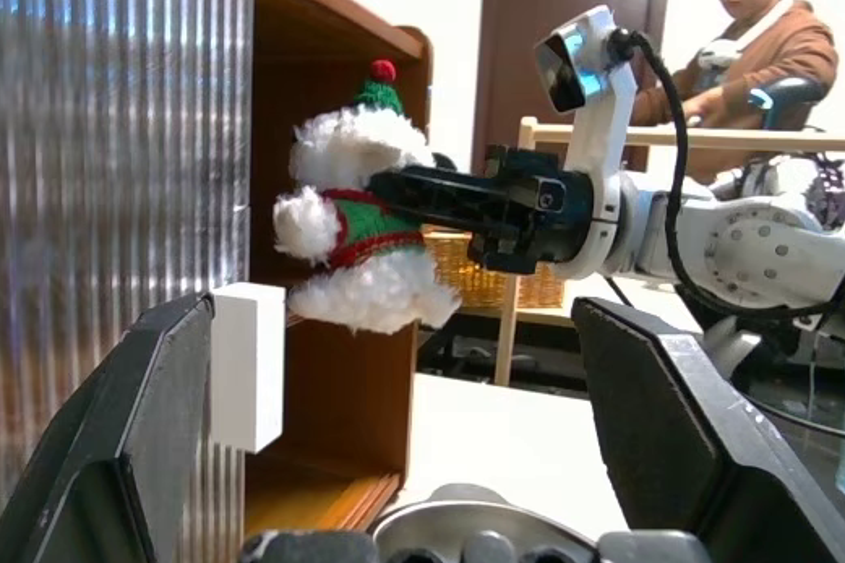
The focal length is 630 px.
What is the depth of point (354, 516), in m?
0.416
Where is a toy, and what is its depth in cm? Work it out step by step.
Position in the image: (377, 286)
Opposite edges: (338, 111), (378, 331)
Apparent span = √((378 - 338)² + (331 - 111)²) = 224 px
Physical span ≈ 12.2 cm
Distance = focal length · physical span / apparent span = 630 · 12.2 / 224 = 34.3 cm
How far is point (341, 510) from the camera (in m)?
0.428
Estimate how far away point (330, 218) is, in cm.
32.7
